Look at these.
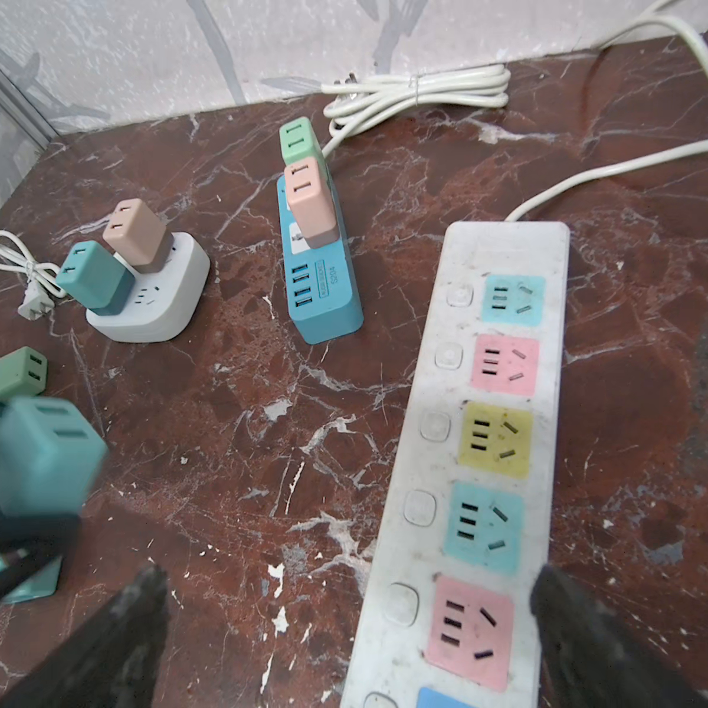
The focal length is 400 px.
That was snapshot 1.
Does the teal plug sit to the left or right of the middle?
left
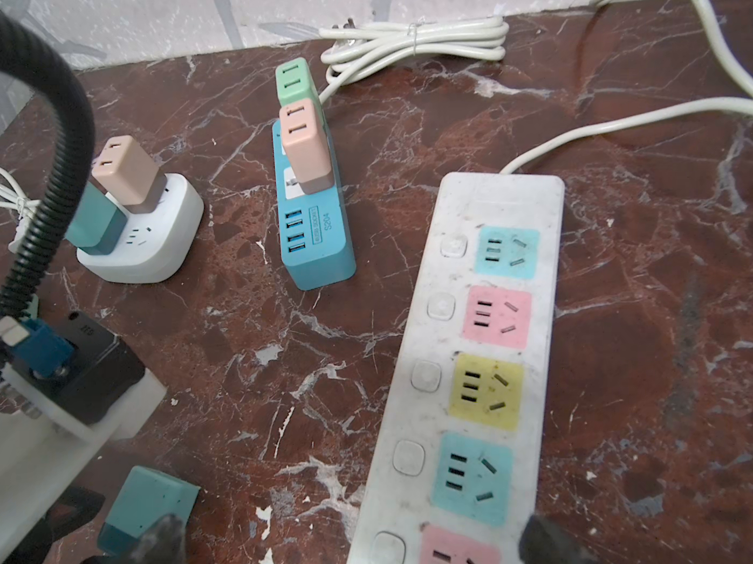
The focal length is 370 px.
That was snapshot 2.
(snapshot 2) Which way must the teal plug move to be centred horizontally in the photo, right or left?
right
